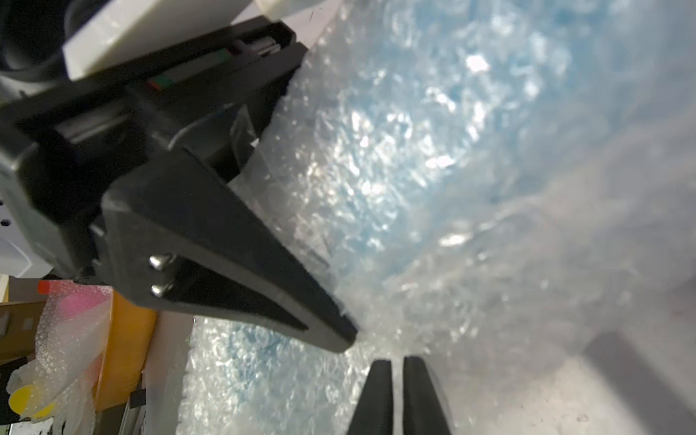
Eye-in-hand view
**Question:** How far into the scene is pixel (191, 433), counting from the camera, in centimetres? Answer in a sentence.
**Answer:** From the lens, pixel (191, 433) is about 15.4 centimetres away.

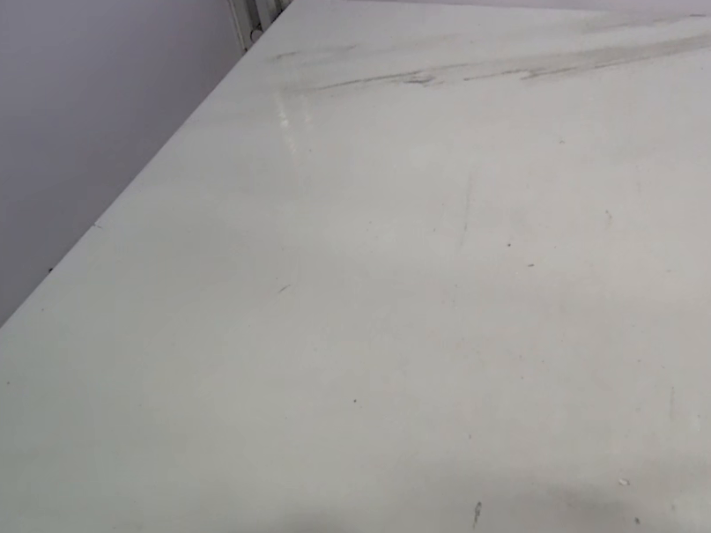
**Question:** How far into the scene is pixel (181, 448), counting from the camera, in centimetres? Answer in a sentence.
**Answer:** From the lens, pixel (181, 448) is about 20.3 centimetres away.

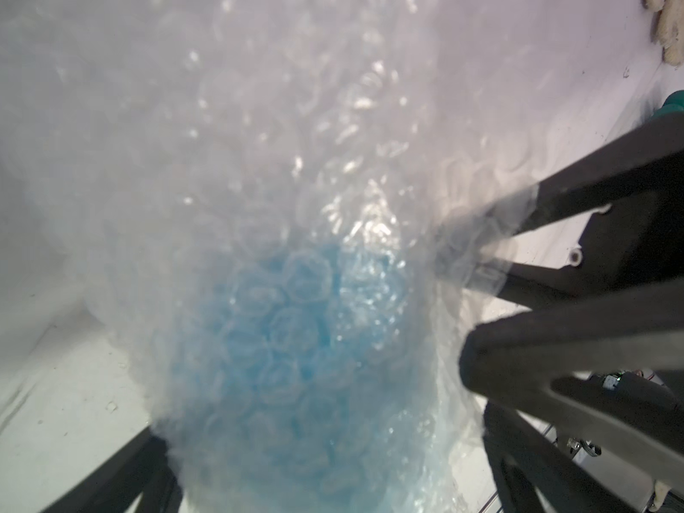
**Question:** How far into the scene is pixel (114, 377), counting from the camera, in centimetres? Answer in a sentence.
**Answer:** From the lens, pixel (114, 377) is about 11.9 centimetres away.

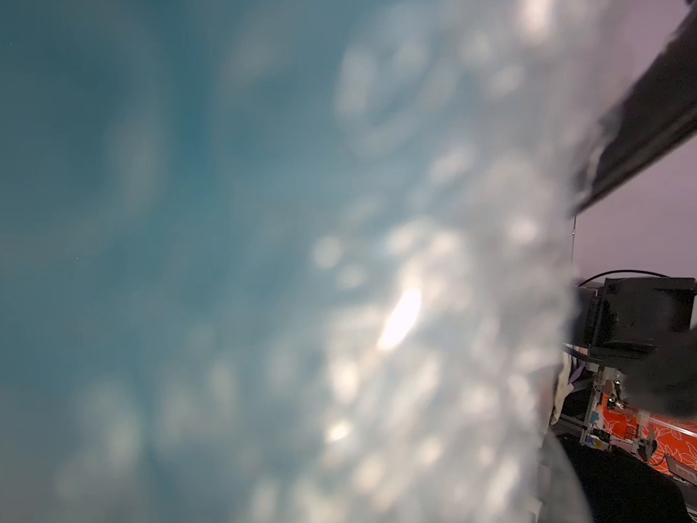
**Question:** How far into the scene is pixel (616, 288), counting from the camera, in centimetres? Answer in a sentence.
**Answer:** From the lens, pixel (616, 288) is about 40.7 centimetres away.

